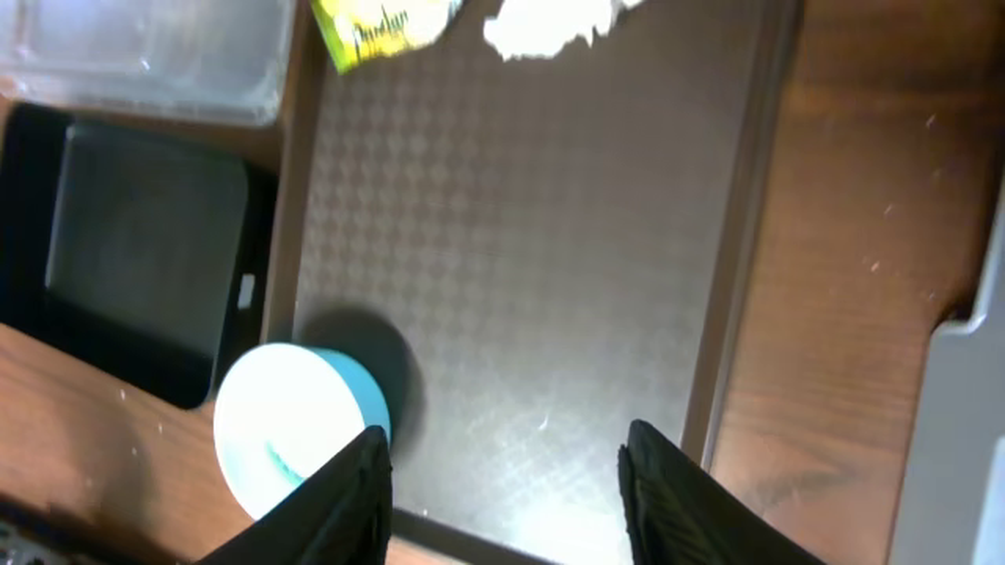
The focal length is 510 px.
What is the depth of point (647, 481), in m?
0.079
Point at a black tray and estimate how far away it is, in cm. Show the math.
Location: (137, 211)
Edge pixels: (100, 367), (155, 135)
Span in the image = √((155 - 100)² + (367 - 135)²) = 238 px
Actual span ≈ 20.0 cm
Distance = focal length × actual span / span in the image = 510 × 20.0 / 238 = 42.9 cm
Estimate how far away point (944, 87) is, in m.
0.238
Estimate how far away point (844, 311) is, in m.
0.253
